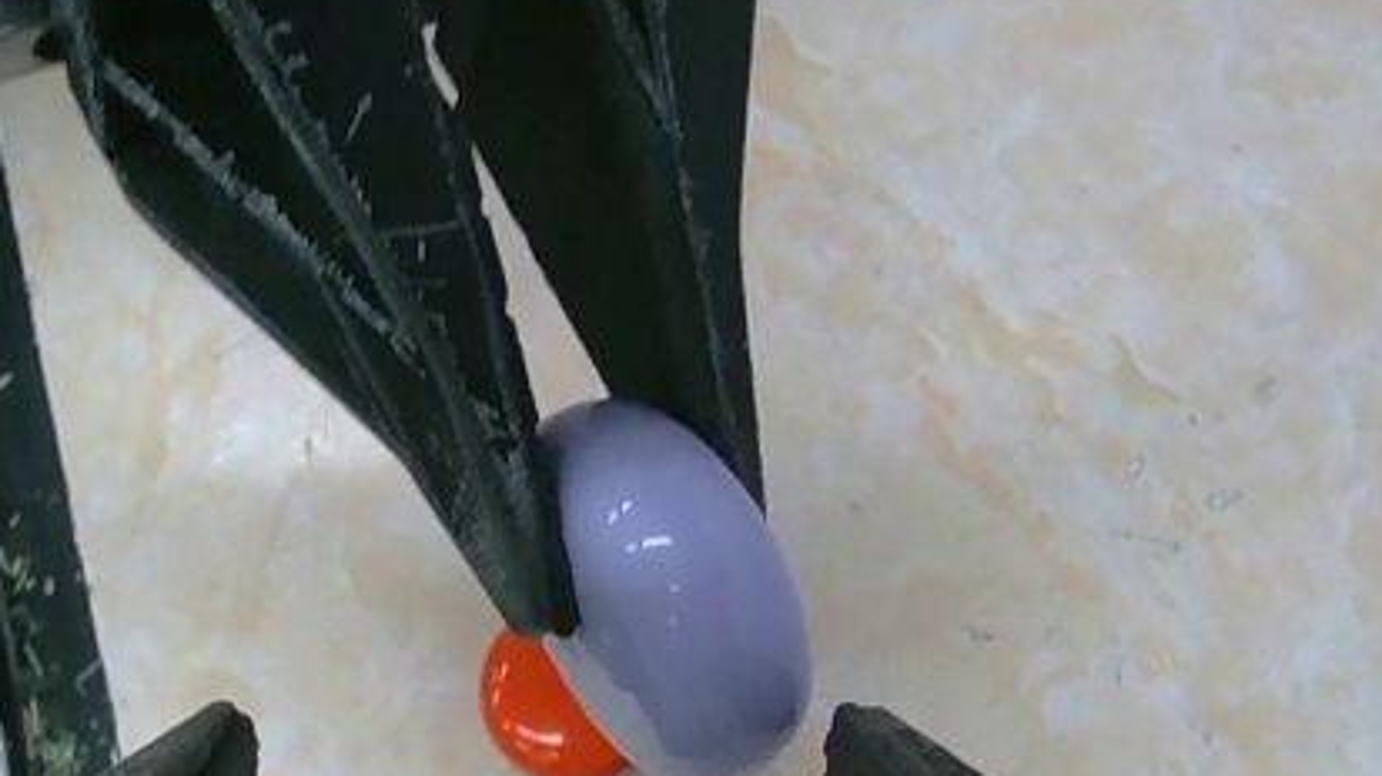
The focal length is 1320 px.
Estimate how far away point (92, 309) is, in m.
0.396
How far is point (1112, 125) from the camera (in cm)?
40.6
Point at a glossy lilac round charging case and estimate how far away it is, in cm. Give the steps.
Pixel: (687, 660)
Edges: (579, 596), (797, 593)
Apparent span = √((797 − 579)² + (596 − 593)²) = 218 px
Actual span ≈ 2.4 cm
Distance from the camera = focal length × actual span ÷ apparent span = 1320 × 2.4 ÷ 218 = 14.5 cm
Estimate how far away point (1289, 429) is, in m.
0.371
